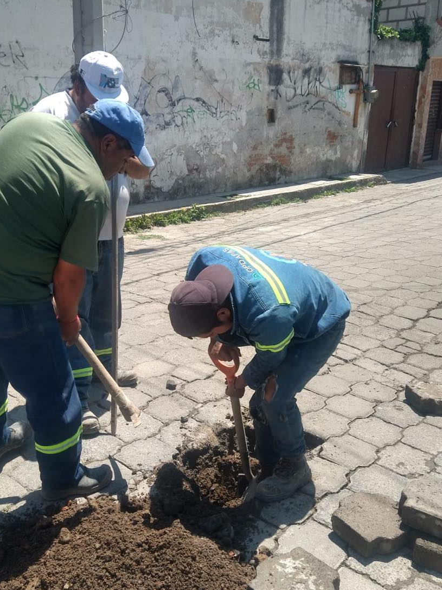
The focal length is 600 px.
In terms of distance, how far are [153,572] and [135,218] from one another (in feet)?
24.8

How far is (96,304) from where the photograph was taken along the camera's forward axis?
3.78 m

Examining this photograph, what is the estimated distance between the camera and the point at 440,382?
4245 millimetres

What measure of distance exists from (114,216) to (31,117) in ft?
3.51

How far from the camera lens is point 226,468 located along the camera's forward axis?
10.7 feet

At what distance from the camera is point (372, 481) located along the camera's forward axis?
3.11 m

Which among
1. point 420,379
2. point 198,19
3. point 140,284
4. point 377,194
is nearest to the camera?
point 420,379

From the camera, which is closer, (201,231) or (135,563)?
(135,563)

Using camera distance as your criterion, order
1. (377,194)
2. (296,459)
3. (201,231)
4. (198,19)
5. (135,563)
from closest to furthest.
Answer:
(135,563), (296,459), (201,231), (198,19), (377,194)

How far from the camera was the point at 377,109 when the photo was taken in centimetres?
1641

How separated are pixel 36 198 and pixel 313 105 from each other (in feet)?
42.0

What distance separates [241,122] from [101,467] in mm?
10486

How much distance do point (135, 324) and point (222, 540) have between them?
9.36ft

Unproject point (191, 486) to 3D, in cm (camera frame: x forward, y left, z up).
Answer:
(303, 15, -98)

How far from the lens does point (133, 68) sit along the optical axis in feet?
33.7

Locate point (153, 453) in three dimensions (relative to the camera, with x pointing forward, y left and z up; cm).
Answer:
(327, 37, -87)

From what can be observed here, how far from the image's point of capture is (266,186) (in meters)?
13.5

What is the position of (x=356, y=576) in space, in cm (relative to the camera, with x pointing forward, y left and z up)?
(248, -57, -117)

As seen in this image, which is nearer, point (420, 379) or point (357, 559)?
point (357, 559)

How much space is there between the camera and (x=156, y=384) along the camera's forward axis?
4.10 metres

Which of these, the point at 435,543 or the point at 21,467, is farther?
the point at 21,467

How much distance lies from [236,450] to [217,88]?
970 centimetres

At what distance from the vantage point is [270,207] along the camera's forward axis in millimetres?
11865
